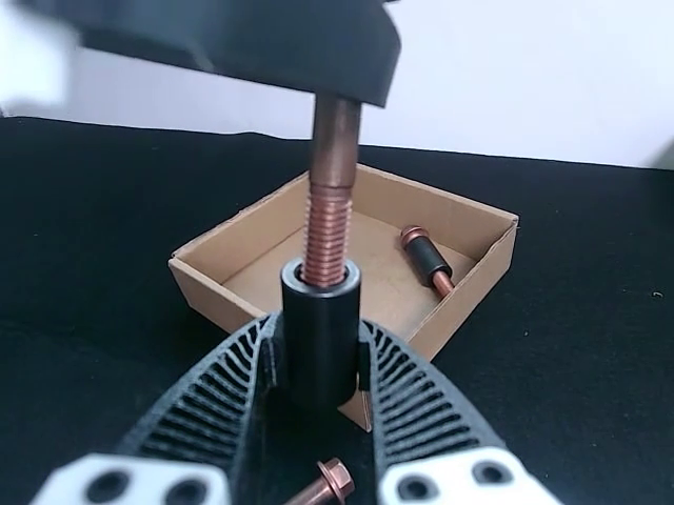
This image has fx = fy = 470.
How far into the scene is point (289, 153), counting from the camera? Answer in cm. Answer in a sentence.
Seen from the camera, point (289, 153) lies at a depth of 51.0 cm.
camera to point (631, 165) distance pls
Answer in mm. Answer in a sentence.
The distance between the lens and point (631, 165) is 476 mm.
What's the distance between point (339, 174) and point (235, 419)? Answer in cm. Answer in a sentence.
The actual distance between point (339, 174) and point (235, 419) is close to 5.2 cm.
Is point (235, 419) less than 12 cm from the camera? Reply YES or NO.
YES
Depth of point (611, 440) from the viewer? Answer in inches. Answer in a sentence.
The distance between the lens and point (611, 440) is 9.6 in.
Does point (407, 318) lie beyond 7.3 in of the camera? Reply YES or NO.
YES
